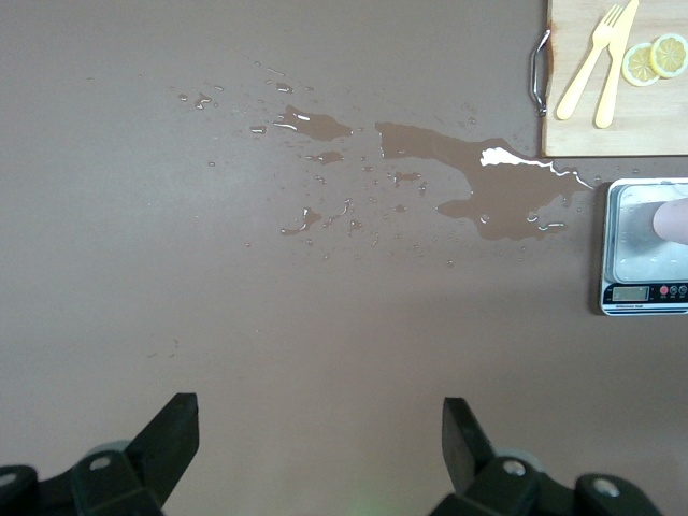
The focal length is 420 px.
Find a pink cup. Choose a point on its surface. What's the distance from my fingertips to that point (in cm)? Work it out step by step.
Where the fingertips would meet: at (321, 420), depth: about 16.4 cm
Pink cup: at (672, 221), depth: about 54.9 cm
Ahead = object depth - fingertip depth = 54.9 - 16.4 = 38.5 cm
Right of the fingertips: about 44.2 cm
Down from the fingertips: about -11.6 cm
Total distance = sqrt(ahead^2 + right^2 + down^2) = sqrt(38.5^2 + 44.2^2 + (-11.6)^2) = 59.8 cm
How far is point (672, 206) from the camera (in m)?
0.56
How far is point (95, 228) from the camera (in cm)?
61.8
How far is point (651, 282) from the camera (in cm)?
60.5
